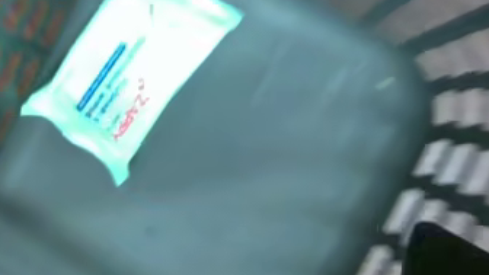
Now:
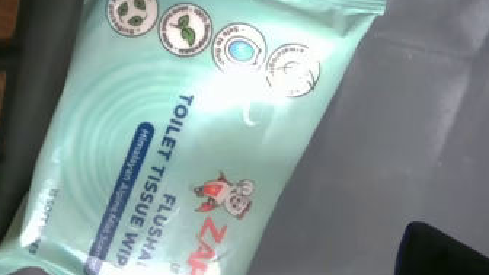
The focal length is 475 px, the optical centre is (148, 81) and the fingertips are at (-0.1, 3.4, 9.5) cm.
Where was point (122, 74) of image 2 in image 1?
[119, 20]
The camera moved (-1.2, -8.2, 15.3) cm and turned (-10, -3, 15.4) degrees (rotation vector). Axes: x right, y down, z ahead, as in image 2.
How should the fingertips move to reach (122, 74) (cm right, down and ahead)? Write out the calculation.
In image 1: (119, 20)
Lens distortion: small
With the camera's turn undone = (119, 20) rotated by (10, 3, -15.4) degrees = (116, -59)
Disparity in y = -59 - 74 = -133 px
Pixels from centre = -59 - 81 = -140 px
Depth = (focal length * move down - pixels from centre * move ahead) / disparity = (475 * (-8.2) - (-140) * 15.3) / (-133) = (-3895 - (-2142)) / (-133) = -1753 / (-133) = 13.2 cm
Right of the camera = (x - centre x) * depth / focal length = (122 - 148) * 13.2 / 475 = -0.7 cm
Down from the camera = (y - centre y) * depth / focal length = (74 - 81) * 13.2 / 475 = -0.2 cm
Offset = (right, down, depth) - fingertips = (-0.7, -0.2, 13.2) - (-0.1, 3.4, 9.5) = (-0.6, -3.6, 3.7) cm
Between the fingers? no
